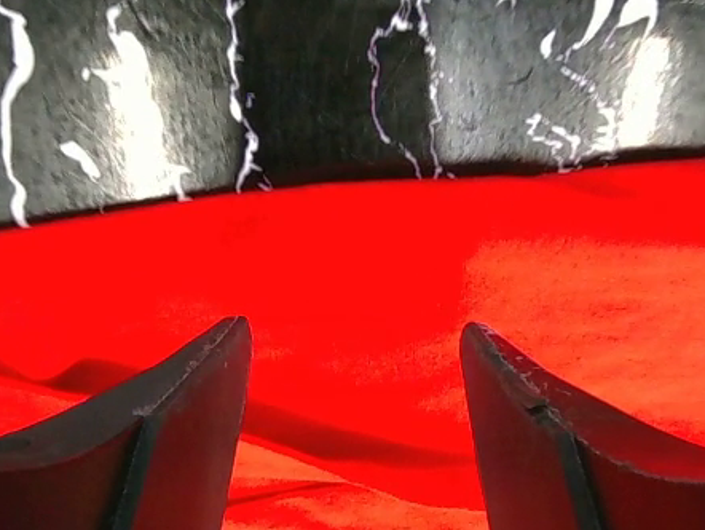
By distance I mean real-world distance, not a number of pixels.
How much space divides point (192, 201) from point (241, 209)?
13mm

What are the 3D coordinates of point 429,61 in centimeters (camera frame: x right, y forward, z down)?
(2.0, 15.6, -5.1)

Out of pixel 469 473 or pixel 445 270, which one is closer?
pixel 445 270

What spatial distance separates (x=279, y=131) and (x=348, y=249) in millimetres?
37

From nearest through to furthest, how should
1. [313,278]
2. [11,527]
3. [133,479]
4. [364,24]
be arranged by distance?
[11,527] → [133,479] → [364,24] → [313,278]

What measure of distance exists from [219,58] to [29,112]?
49 millimetres

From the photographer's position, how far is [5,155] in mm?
159

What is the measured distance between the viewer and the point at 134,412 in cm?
8.9

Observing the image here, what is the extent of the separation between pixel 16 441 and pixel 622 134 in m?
0.158

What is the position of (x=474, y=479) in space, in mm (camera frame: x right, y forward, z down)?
(40, 205, 71)

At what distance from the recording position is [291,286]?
0.176 m

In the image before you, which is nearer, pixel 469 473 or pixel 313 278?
pixel 313 278

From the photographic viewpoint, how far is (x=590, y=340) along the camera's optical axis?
0.615ft

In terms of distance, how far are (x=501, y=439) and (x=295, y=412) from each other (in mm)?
94

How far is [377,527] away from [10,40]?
7.22 inches

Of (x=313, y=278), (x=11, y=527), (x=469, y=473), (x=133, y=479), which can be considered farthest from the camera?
(x=469, y=473)

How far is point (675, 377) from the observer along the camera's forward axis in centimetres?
19.4

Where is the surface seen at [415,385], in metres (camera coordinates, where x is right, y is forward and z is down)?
(0.019, 0.192, 0.037)

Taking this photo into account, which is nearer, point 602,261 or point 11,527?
point 11,527

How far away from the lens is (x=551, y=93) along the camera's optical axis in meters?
0.162

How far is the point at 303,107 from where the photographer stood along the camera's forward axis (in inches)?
6.25

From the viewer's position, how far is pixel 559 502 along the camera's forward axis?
8.1 cm

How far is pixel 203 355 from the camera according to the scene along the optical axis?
0.117 metres
